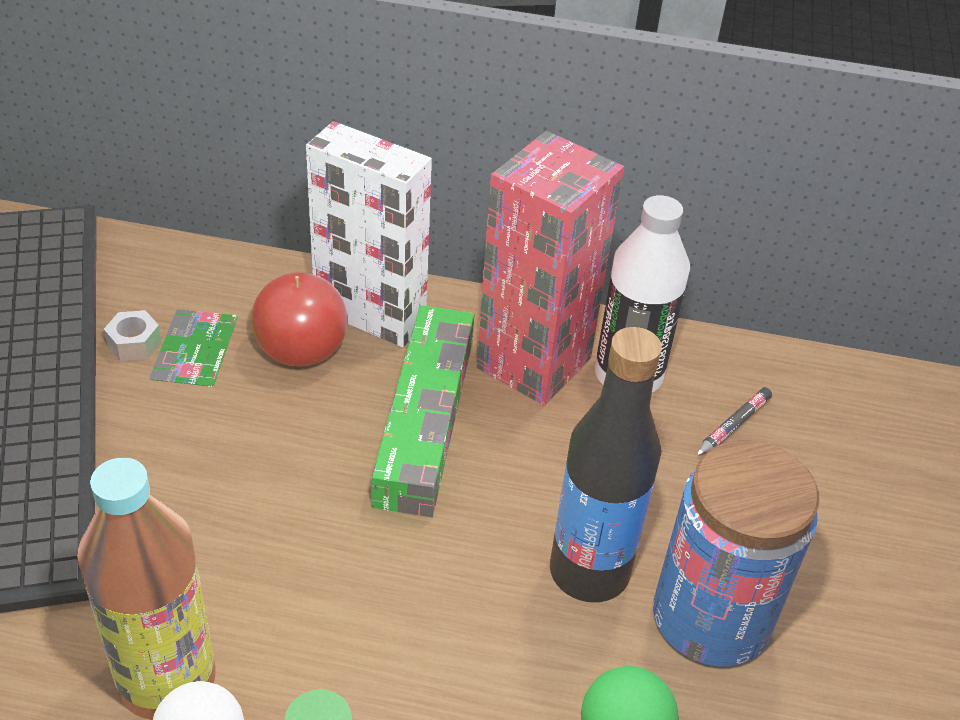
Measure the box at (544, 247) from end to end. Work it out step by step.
Actual size ~ 21.5 cm
Endpoints: (519, 391), (563, 139)
Size in pixels = sqrt((563 - 519)**2 + (391 - 139)**2) = 256 px
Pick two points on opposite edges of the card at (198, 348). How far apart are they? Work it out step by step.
Actual size ~ 5.5 cm
Endpoints: (165, 337), (223, 357)
Size in pixels = sqrt((223 - 165)**2 + (357 - 337)**2) = 61 px
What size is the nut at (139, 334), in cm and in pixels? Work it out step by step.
Actual size ~ 4.3 cm
Endpoints: (106, 338), (159, 333)
Size in pixels = sqrt((159 - 106)**2 + (338 - 333)**2) = 53 px
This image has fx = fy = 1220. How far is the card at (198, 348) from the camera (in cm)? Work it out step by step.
Distance from the camera = focal length * actual size / size in pixels = 1220 * 5.5 / 61 = 110.0 cm
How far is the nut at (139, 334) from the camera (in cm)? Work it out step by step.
Distance from the camera = focal length * actual size / size in pixels = 1220 * 4.3 / 53 = 99.0 cm
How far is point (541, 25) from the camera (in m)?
1.239
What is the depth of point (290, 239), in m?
1.509
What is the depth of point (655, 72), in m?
1.251
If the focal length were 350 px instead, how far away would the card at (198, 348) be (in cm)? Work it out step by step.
Distance from the camera = focal length * actual size / size in pixels = 350 * 5.5 / 61 = 31.6 cm
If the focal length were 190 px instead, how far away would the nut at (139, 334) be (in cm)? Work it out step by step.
Distance from the camera = focal length * actual size / size in pixels = 190 * 4.3 / 53 = 15.4 cm
